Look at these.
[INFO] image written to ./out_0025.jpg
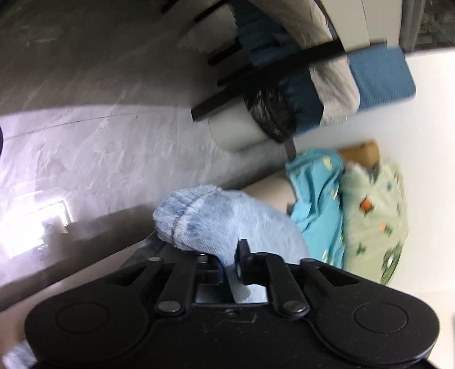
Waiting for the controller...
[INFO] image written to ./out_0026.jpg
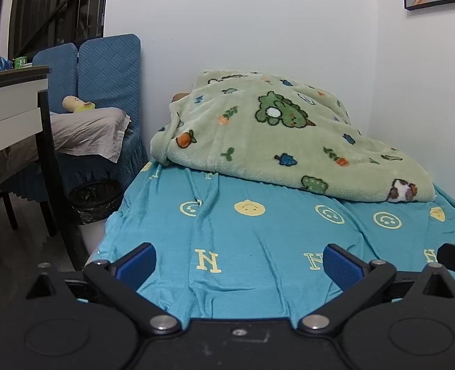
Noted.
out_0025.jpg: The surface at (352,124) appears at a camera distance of 95.8 centimetres.
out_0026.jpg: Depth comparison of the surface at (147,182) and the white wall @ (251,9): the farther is the white wall @ (251,9).
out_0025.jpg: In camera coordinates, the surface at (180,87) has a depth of 68.4 centimetres.
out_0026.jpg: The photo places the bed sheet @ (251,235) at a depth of 46.7 centimetres.
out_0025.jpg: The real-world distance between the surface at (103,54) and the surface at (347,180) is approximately 83.4 centimetres.
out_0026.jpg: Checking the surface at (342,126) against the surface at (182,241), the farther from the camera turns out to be the surface at (342,126).
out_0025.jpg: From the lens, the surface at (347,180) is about 54.5 centimetres away.
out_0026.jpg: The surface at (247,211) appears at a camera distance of 54.7 centimetres.
